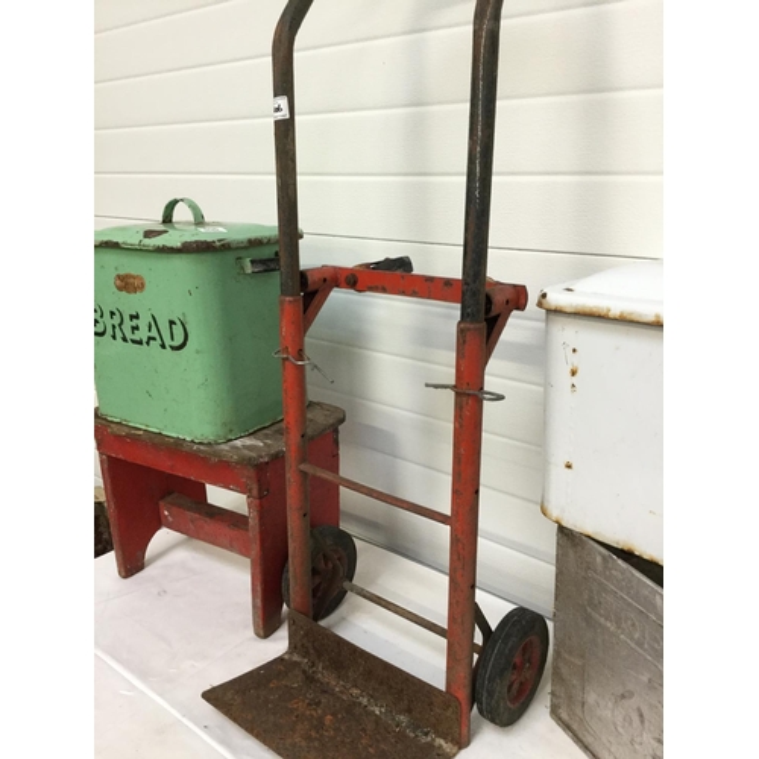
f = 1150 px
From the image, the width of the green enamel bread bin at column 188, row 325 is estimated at 25 cm.
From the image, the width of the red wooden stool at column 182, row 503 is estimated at 33 cm.
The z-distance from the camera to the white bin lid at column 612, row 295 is 122 cm.
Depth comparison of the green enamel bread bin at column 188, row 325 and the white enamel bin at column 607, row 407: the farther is the green enamel bread bin.
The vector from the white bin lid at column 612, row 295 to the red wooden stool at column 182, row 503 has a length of 81 cm.
